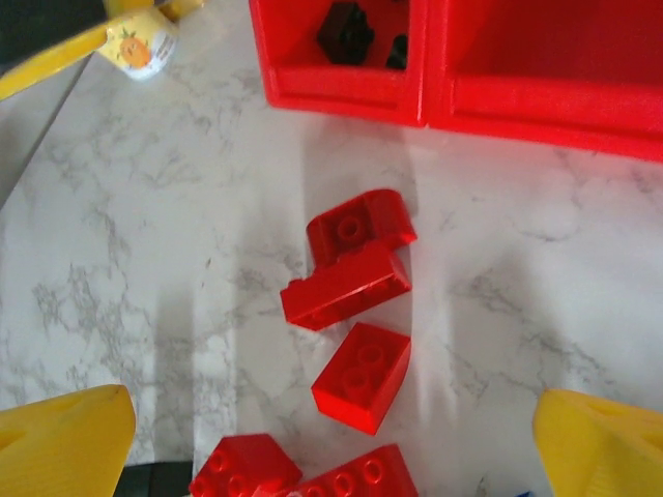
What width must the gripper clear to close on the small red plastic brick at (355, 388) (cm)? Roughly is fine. about 4 centimetres
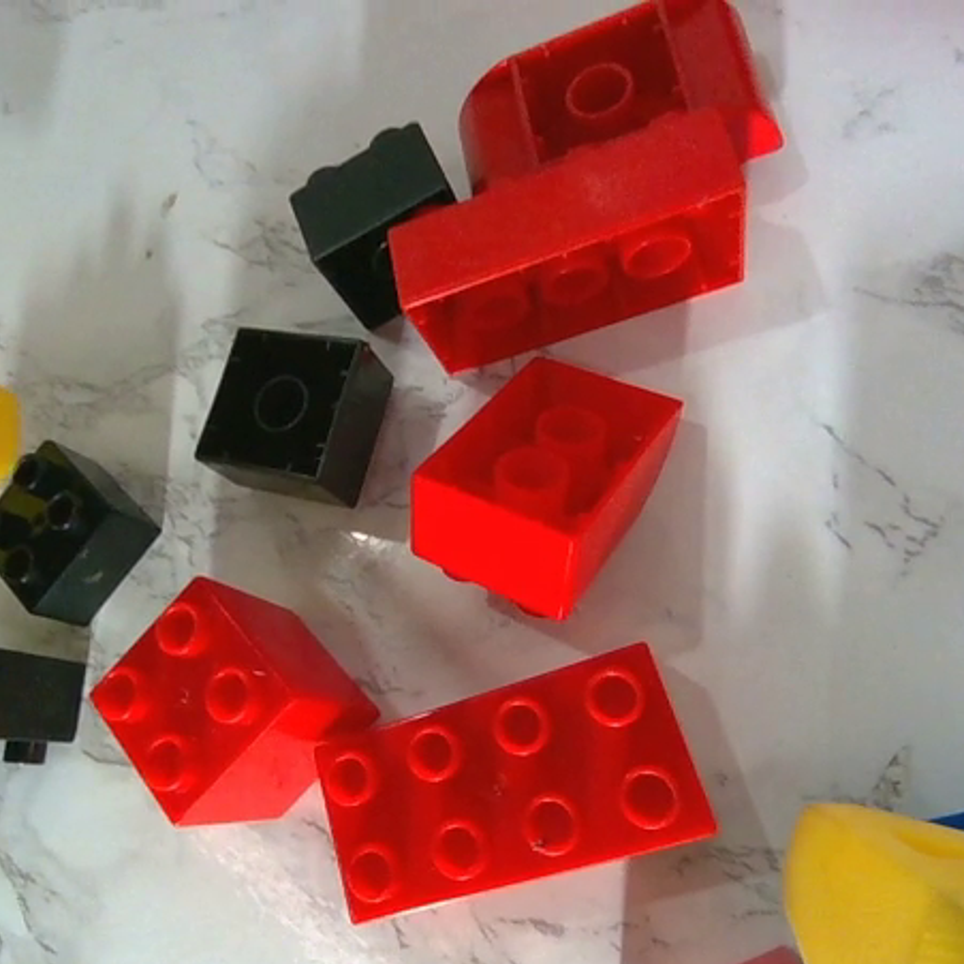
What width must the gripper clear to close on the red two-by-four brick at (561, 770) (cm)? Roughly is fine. about 3 centimetres
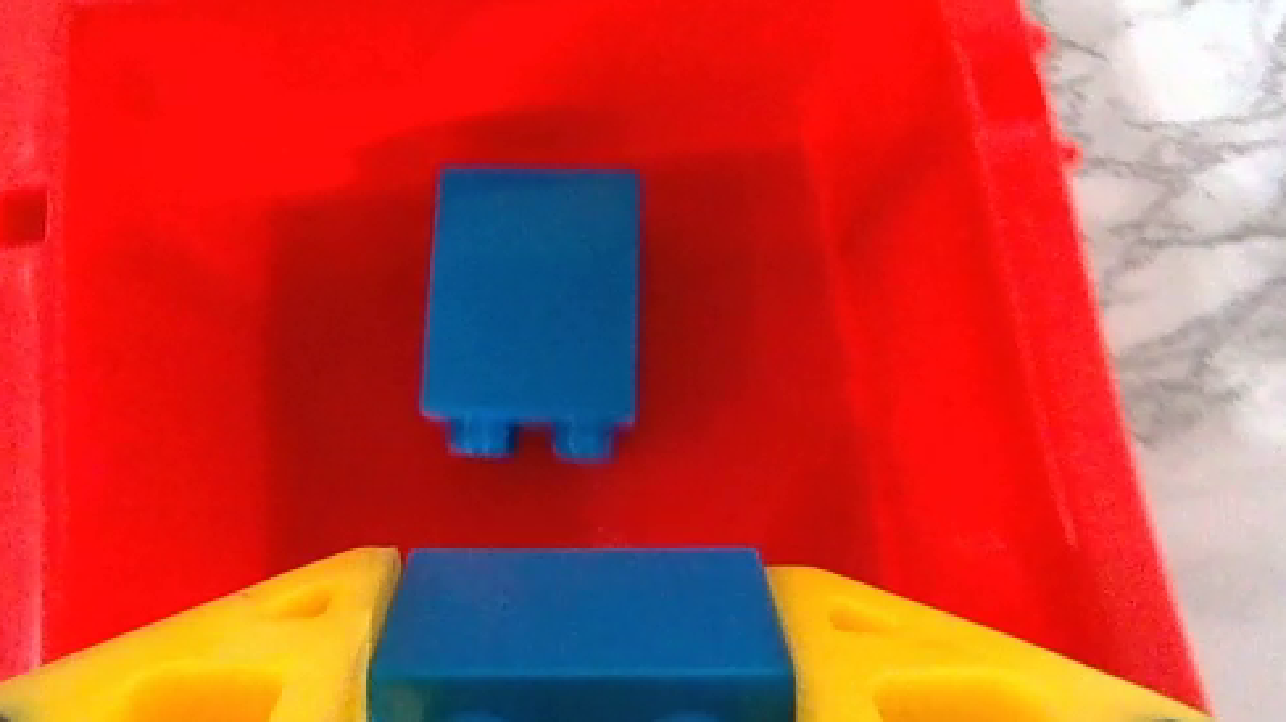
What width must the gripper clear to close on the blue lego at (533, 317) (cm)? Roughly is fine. about 3 centimetres
